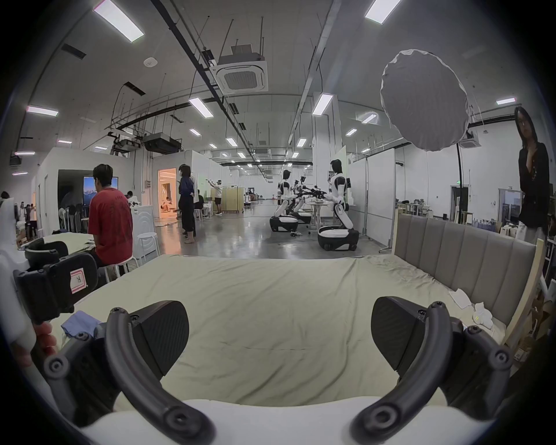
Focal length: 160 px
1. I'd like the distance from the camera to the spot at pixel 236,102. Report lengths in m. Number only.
5.996
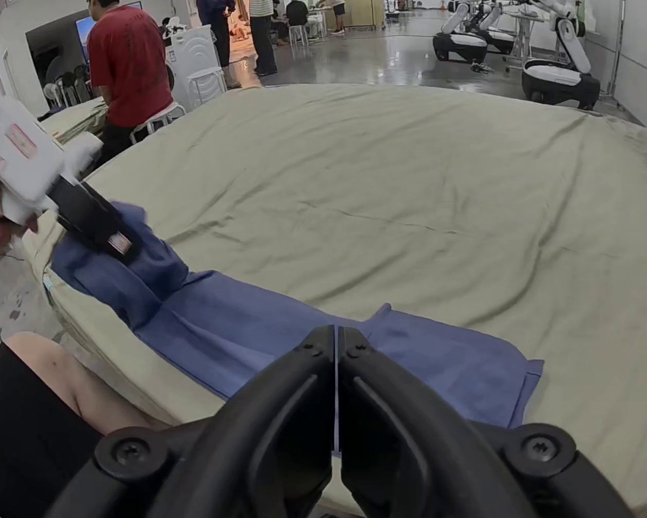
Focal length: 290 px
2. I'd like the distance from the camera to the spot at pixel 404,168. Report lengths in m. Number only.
0.541
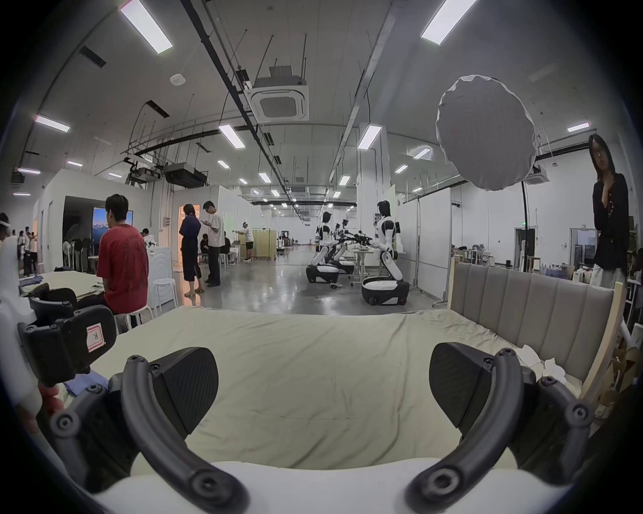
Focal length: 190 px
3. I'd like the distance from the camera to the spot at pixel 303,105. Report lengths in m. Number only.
2.633
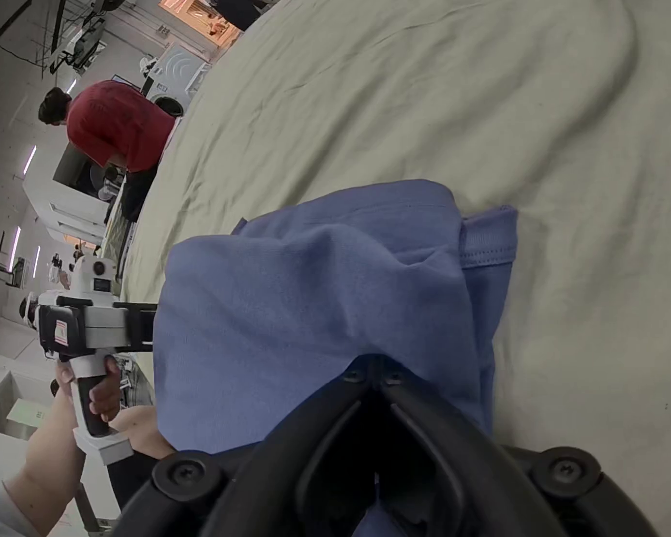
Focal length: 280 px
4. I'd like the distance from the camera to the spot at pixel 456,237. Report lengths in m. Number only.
0.097
